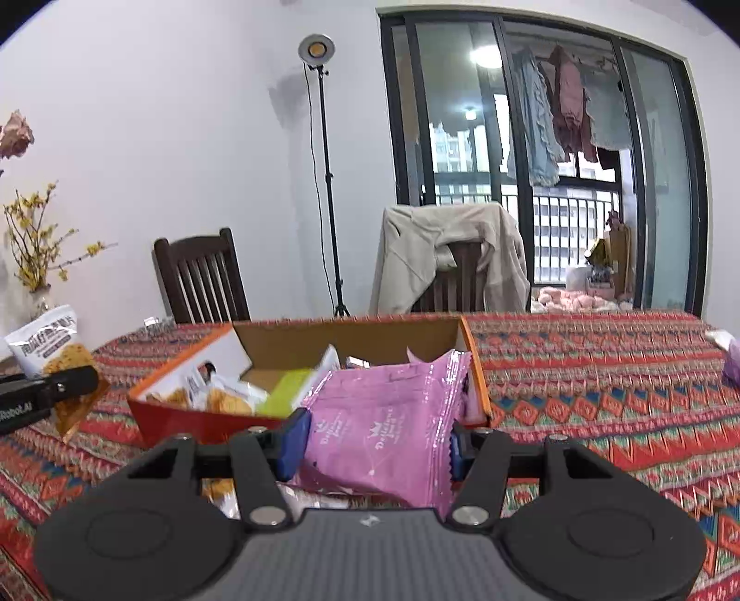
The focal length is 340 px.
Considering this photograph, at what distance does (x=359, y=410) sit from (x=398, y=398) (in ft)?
0.053

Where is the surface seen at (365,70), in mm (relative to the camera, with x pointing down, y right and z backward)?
(-1542, -32, -1577)

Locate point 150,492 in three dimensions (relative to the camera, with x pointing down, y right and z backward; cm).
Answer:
(3.2, -4.5, -5.4)

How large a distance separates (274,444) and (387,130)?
6.675ft

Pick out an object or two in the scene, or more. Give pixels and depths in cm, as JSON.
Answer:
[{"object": "pink snack packet", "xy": [384, 426], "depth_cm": 12.6}, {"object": "open orange cardboard box", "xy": [144, 419], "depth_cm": 27.4}]

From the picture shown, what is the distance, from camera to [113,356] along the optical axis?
1.965ft

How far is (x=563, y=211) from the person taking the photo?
10.701 ft

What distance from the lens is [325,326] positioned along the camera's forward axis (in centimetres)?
45.8

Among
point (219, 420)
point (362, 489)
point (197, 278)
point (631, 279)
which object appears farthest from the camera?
point (631, 279)

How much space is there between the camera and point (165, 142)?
823 mm

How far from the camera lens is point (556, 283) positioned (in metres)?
3.522

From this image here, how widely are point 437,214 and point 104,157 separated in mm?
1067

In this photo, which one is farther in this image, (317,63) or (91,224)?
(317,63)

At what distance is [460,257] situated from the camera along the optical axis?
3.781 ft

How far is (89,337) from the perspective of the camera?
615 millimetres

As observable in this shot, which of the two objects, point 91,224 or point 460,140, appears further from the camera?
point 460,140

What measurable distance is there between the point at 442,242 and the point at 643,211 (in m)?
1.712

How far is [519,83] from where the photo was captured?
5.569 ft
